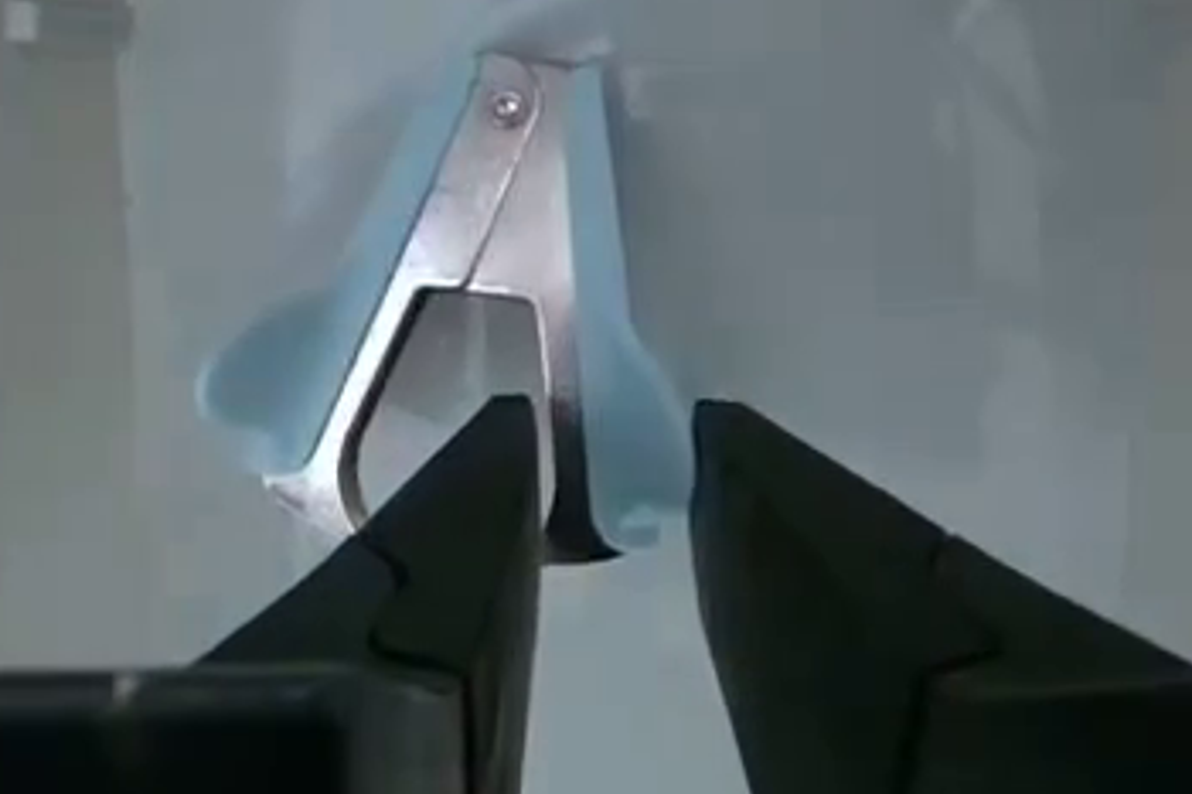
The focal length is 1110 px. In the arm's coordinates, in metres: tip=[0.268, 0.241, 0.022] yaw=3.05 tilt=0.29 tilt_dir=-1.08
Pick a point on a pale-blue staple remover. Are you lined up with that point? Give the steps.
Pale-blue staple remover: pixel (478, 298)
Where the gripper would land: (606, 426)
Gap right in the image: about -0.014 m
Gap up in the image: about 0.012 m
Image right, in the arm's axes = (cos(yaw), sin(yaw)) = (cos(3.05), sin(3.05)) = (-0.996, 0.091)
Image up, in the arm's axes = (-sin(yaw), cos(yaw)) = (-0.091, -0.996)
Move = gap right * image right + gap up * image up = -0.014 * (-0.996, 0.091) + 0.012 * (-0.091, -0.996) = (0.013, -0.013) m
Goal = tip + move = (0.268, 0.241) + (0.013, -0.013) = (0.281, 0.228) m
Distance to move = sqrt(0.013^2 + (-0.013)^2) = 0.018 m
Lined up (within 0.02 m)? 0.018 < 0.02, so yes
